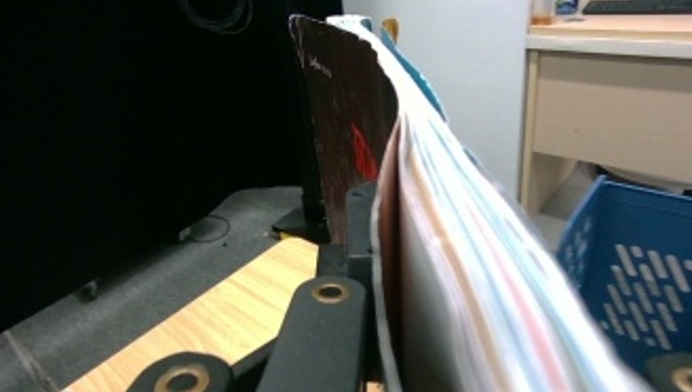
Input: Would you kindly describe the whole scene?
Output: A dark gripper is in the foreground beside a thick, paged item with a dark cover, above a light wooden surface. A blue slotted basket sits on the right near a cream-coloured desk. The left side is mostly black, with a grey floor below it.
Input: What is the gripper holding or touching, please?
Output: A book or magazine with many pages
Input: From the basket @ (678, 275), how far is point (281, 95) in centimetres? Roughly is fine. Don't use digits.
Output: one hundred fifty-one centimetres
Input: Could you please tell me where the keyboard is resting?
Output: The keyboard is on top of the desk at the upper right.
